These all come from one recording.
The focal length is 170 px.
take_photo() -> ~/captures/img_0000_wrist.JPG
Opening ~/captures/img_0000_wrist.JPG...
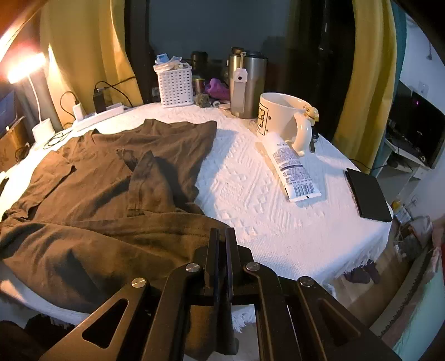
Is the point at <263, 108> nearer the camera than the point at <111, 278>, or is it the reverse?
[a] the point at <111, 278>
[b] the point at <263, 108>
a

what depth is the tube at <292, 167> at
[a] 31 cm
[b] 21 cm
b

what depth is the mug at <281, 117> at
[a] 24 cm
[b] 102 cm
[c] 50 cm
a

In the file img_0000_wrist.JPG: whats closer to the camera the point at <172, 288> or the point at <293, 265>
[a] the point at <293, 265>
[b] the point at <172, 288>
b

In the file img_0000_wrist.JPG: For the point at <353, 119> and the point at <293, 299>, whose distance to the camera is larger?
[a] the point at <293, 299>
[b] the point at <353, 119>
b

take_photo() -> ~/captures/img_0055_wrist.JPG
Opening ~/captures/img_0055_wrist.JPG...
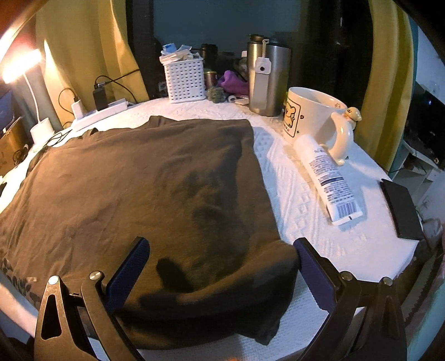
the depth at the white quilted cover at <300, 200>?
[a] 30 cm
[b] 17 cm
b

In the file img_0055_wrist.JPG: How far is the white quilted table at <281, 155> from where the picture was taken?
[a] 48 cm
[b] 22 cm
b

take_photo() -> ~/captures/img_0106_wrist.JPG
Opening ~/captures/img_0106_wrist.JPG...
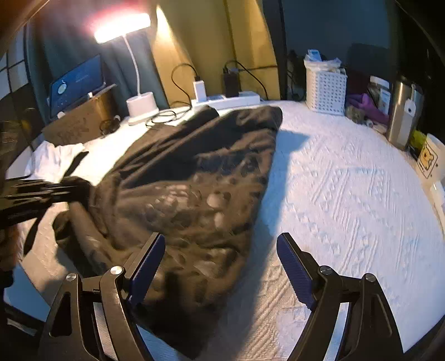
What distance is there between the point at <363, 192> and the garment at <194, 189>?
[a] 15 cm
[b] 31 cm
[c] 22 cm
c

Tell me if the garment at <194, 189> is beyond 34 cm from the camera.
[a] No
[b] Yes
a

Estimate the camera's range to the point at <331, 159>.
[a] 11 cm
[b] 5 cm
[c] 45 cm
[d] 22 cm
d

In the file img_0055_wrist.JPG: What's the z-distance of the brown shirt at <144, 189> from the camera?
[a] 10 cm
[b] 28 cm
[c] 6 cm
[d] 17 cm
d

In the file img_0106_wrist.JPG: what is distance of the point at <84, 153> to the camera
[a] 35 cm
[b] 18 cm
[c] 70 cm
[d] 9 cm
a

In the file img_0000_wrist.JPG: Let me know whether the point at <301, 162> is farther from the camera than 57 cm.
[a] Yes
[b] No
b

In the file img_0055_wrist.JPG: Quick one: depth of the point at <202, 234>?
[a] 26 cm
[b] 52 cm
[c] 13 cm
c

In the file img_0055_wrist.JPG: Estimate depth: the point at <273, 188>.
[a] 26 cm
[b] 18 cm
b

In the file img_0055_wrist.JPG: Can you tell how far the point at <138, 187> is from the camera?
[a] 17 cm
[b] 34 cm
a

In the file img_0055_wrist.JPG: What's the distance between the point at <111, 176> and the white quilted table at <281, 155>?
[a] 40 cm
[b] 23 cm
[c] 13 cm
b

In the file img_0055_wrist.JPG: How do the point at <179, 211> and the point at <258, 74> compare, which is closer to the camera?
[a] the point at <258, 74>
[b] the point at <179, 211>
b

